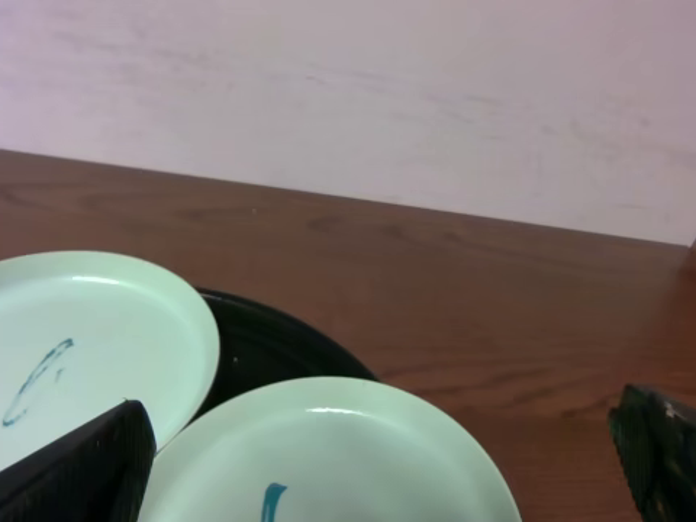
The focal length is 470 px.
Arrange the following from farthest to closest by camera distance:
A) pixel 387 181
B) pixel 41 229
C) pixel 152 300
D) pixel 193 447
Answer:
pixel 387 181 > pixel 41 229 > pixel 152 300 > pixel 193 447

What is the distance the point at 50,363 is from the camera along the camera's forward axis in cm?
29.1

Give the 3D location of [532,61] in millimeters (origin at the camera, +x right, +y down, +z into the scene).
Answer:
(216, -232, 535)

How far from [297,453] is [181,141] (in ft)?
1.410

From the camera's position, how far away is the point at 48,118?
0.553 metres

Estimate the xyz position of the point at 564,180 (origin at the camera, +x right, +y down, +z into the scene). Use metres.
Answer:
(0.290, -0.107, 0.612)

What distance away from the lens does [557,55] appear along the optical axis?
532 millimetres

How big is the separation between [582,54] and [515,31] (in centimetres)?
8.8

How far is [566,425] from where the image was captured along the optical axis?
12.99 inches

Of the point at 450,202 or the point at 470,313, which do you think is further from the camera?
the point at 450,202

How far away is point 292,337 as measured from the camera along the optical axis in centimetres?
34.6

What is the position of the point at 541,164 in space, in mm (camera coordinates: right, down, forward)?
(253, -126, 599)

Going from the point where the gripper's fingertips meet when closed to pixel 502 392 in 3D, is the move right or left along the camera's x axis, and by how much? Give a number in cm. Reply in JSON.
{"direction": "right", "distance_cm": 11.3}

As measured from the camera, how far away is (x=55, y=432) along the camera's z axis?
0.259 meters

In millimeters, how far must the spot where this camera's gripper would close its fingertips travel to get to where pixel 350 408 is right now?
190

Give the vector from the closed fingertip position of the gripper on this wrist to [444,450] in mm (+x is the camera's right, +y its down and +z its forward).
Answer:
(48, 68, 158)

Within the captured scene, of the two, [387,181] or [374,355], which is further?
[387,181]

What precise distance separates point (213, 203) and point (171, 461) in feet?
1.138

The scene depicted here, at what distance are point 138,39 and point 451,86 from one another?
13.77 inches

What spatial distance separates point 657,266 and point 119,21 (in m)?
0.697

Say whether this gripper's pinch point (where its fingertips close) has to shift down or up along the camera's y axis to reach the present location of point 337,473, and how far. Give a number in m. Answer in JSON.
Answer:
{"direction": "down", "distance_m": 0.081}

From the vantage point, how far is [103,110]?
549 mm

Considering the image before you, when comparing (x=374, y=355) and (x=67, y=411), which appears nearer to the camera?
(x=67, y=411)

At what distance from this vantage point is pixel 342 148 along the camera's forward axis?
57.9cm

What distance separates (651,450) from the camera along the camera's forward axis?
0.072 meters

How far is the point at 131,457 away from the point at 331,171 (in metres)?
0.525

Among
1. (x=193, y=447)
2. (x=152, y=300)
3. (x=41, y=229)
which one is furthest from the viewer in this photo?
(x=41, y=229)
